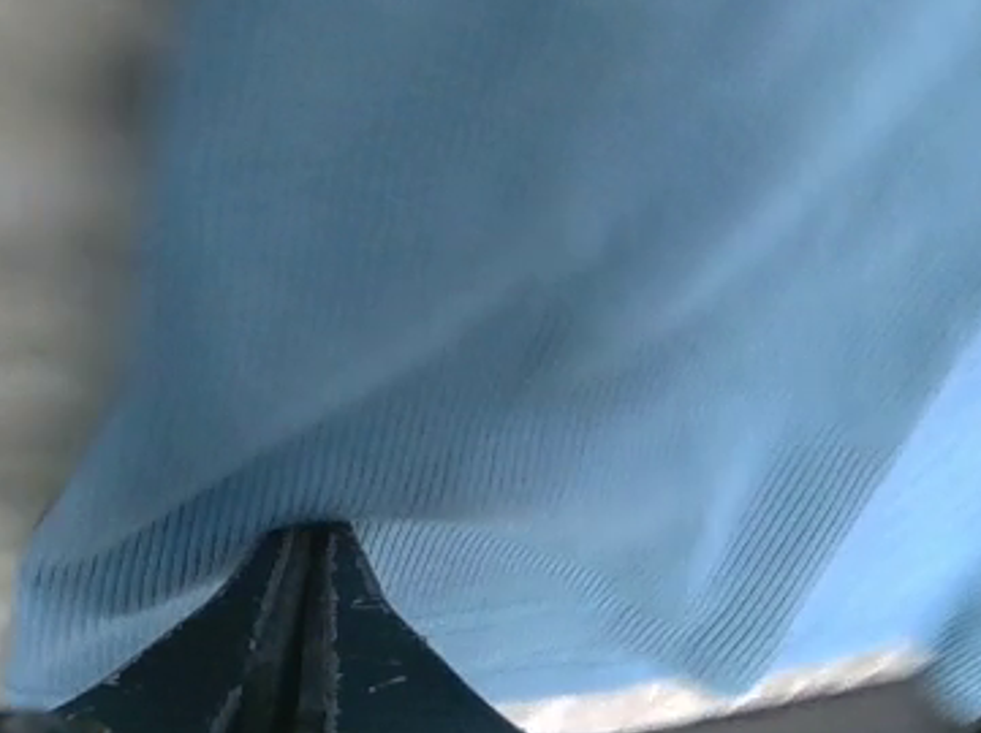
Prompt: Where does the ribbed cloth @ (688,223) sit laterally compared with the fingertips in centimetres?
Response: right by 4.6

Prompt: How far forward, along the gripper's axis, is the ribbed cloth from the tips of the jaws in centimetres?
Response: 1.9

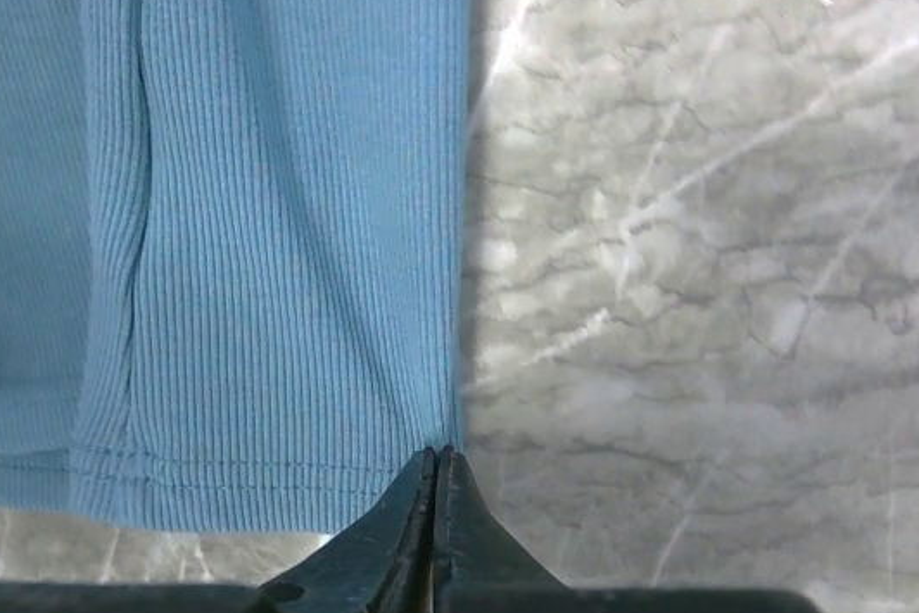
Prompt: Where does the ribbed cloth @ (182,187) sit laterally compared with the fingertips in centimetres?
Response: left by 5.3

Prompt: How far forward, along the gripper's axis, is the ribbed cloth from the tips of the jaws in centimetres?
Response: 3.9

